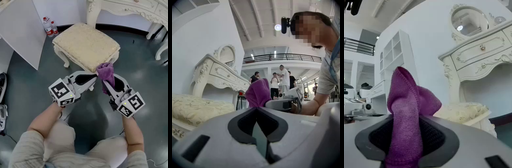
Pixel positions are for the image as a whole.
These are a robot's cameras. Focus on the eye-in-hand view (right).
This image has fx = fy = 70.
- measured distance the seat at x=463, y=112 to the point at x=396, y=57: 51.8 in.
- z offset the seat at x=463, y=112 from the cloth at x=405, y=132: 4.7 in.
- distance camera to the point at x=388, y=32: 79.1 in.
- the point at x=396, y=124 camera range: 3.3 in.
- distance from camera to the point at x=396, y=57: 46.4 in.
- viewer distance to the point at x=372, y=39: 109.7 in.
- which nearer the point at x=359, y=57 or the point at x=369, y=137: The point at x=369, y=137.
- the point at x=356, y=30 depth estimate: 79.3 in.
